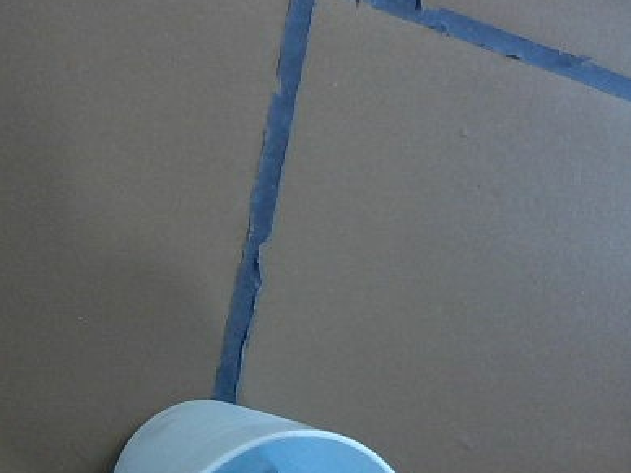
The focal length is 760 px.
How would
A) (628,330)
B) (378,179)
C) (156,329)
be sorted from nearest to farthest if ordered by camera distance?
1. (156,329)
2. (378,179)
3. (628,330)

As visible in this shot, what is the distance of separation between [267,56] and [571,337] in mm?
180

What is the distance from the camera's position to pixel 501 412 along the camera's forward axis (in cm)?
31.7

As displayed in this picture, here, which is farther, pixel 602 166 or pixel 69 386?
pixel 602 166

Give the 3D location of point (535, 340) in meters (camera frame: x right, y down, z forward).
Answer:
(0.093, 0.044, 0.324)

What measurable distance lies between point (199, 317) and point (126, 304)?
0.084 ft

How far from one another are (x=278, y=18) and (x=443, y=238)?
0.349 feet

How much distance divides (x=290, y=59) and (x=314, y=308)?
3.58 inches

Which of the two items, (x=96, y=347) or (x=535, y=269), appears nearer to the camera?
(x=96, y=347)

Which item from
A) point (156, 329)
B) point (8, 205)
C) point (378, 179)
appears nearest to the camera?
point (8, 205)

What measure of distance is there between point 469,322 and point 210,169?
124mm

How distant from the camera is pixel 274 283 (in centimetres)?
27.1

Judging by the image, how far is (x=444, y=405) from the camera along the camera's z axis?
0.999 ft

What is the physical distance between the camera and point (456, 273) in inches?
12.04

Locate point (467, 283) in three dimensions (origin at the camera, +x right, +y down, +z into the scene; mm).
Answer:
(61, 19, 308)

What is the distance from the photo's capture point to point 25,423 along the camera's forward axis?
0.770 ft

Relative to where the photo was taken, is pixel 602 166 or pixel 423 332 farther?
pixel 602 166

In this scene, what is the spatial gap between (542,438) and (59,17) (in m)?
0.253

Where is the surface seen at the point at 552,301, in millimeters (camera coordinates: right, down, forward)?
(101, 28, 328)

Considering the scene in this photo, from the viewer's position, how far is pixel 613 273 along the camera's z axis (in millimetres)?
343

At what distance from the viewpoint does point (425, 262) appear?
0.299m

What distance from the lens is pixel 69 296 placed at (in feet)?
0.787

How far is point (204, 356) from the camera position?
260mm
